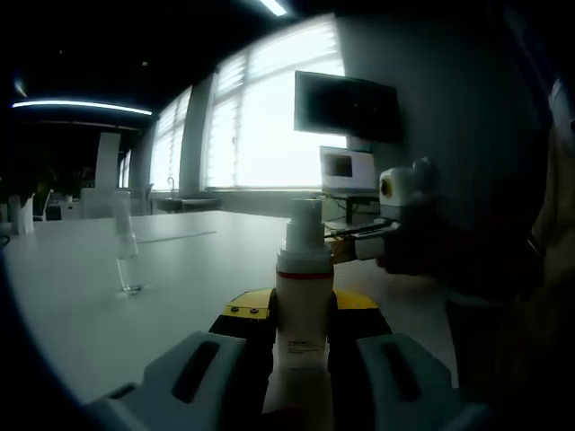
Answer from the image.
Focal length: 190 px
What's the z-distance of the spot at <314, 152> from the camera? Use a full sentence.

Measured from the camera, the spot at <314, 152> is 1514 mm away.

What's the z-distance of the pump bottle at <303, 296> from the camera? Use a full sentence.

Measured from the camera, the pump bottle at <303, 296> is 84 mm away.

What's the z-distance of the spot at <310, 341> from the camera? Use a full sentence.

Measured from the camera, the spot at <310, 341> is 85 mm away.

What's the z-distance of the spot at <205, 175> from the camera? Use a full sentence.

Measured from the camera, the spot at <205, 175> is 2355 mm away.

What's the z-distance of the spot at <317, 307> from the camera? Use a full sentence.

Measured from the camera, the spot at <317, 307> is 84 mm away.

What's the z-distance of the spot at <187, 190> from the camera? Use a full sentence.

Measured from the camera, the spot at <187, 190> is 2467 mm away.

